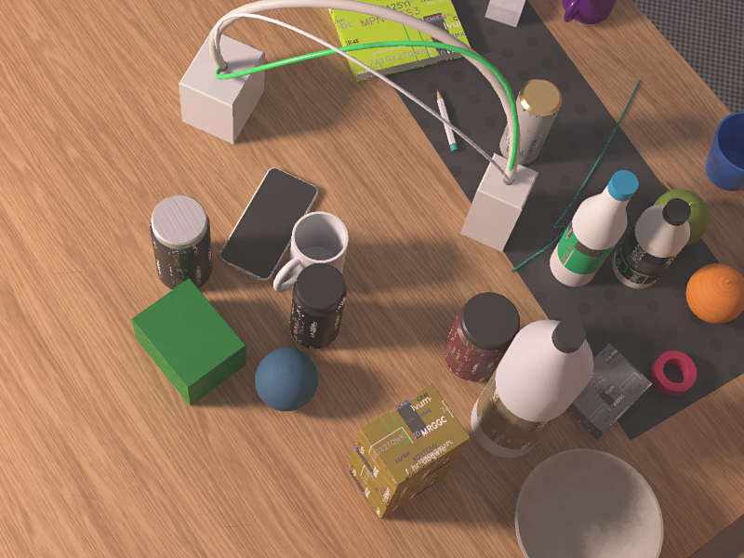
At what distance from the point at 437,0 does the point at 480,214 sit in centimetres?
35.6

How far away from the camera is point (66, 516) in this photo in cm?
136.3

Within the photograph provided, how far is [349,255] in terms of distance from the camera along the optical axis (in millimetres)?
1522

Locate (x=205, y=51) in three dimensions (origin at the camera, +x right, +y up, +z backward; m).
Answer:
(-0.207, 0.283, -1.505)

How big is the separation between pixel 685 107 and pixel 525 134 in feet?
0.912

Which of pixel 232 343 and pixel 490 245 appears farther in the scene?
pixel 490 245

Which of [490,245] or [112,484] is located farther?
[490,245]

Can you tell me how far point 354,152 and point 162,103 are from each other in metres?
0.260

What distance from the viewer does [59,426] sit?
140.2 cm

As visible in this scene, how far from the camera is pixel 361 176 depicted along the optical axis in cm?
156.7

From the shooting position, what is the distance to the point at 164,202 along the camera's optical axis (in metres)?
1.369

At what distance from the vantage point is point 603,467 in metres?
1.412

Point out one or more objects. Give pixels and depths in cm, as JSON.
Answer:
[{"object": "box", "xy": [406, 450], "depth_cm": 125.5}]

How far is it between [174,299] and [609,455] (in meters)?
0.534

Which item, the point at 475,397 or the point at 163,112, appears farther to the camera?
the point at 163,112

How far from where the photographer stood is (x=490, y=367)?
4.669 feet

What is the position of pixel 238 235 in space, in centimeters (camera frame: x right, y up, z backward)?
(-16.7, 5.4, -150.8)

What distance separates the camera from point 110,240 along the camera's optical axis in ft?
4.915
